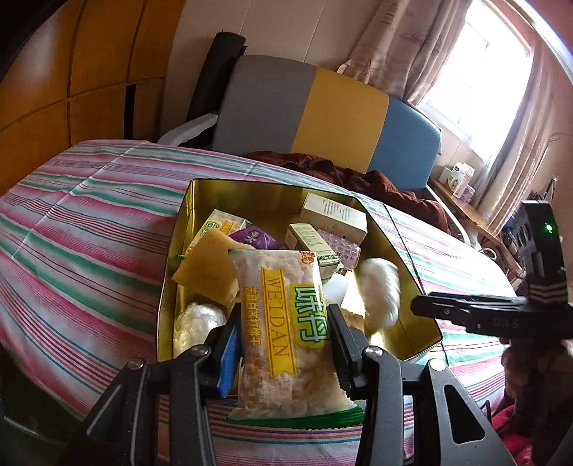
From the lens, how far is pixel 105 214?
0.823 feet

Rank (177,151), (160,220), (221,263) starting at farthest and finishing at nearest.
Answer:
(177,151)
(160,220)
(221,263)

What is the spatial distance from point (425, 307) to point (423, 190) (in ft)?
3.699

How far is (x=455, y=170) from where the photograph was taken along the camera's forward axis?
1.069 m

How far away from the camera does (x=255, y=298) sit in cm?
10.5

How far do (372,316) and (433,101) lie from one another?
1.558m

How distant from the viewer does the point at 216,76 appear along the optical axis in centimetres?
79.0

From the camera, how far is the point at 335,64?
85.6cm

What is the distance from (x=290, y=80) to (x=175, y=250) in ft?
3.166

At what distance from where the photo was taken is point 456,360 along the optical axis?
0.229 meters

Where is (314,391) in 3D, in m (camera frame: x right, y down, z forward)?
(0.013, 0.060, 0.079)

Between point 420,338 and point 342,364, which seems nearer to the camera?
point 342,364

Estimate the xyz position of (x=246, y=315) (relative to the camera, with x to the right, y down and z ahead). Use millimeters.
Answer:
(-18, 30, 99)

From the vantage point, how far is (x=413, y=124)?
843mm

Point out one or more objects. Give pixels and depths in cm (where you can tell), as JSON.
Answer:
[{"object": "striped bedspread", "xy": [82, 229]}, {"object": "dark red garment", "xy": [362, 179], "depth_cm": 82.8}, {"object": "blurred white fluffy wad", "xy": [380, 290], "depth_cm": 21.9}, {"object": "gold tin", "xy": [184, 222], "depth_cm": 24.9}, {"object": "clear biscuit packet", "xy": [287, 323]}]

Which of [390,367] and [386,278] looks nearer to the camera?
[390,367]

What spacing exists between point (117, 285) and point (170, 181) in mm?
232

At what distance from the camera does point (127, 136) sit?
0.807 m
